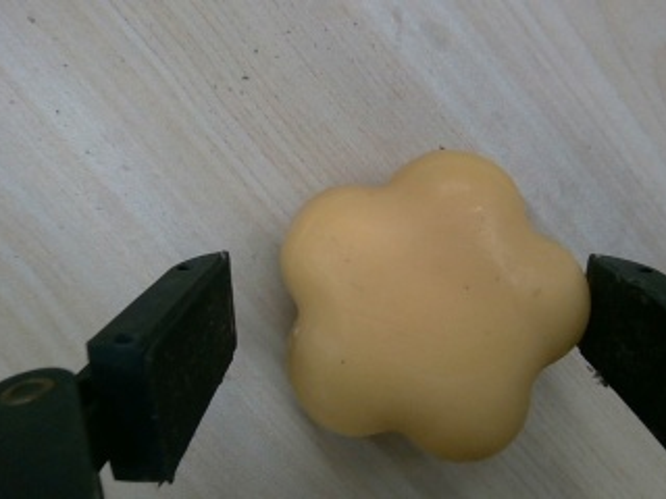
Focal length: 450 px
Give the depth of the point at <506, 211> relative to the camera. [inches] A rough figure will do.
3 in

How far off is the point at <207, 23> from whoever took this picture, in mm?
123 mm

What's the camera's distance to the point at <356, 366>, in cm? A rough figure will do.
9 cm

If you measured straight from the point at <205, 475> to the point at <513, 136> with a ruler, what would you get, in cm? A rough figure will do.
12 cm

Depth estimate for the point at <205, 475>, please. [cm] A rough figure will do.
12 cm

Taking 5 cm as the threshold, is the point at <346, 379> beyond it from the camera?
yes

